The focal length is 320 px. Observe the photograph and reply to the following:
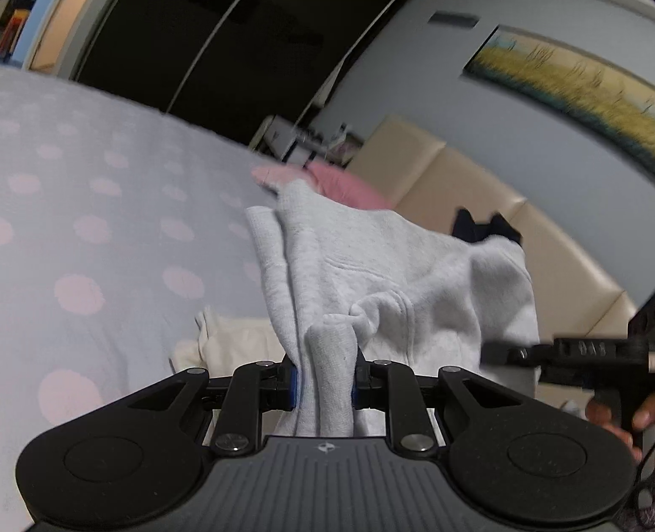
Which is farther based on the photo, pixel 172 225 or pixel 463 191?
pixel 463 191

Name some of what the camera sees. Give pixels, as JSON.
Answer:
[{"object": "light grey sweatshirt", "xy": [379, 267]}, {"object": "beige headboard", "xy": [514, 221]}]

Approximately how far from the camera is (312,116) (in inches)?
75.43

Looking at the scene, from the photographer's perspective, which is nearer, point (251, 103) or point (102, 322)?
point (102, 322)

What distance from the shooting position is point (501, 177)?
1.026m

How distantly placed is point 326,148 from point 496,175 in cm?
87.8

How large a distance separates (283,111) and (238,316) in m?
1.733

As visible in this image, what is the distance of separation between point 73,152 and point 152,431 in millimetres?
690

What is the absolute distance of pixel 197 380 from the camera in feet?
0.283

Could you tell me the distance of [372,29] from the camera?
5.283 ft

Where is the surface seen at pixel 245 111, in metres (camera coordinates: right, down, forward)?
(-0.496, -0.944, 1.724)

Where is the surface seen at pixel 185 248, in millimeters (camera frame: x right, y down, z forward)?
(-237, -29, 492)

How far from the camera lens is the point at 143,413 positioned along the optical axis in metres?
0.061

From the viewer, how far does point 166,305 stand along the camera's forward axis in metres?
0.374

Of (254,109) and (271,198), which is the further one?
(254,109)

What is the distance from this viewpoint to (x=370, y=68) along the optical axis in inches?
65.10

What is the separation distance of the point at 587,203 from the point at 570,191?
0.077 metres

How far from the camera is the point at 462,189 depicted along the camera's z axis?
108.2 cm
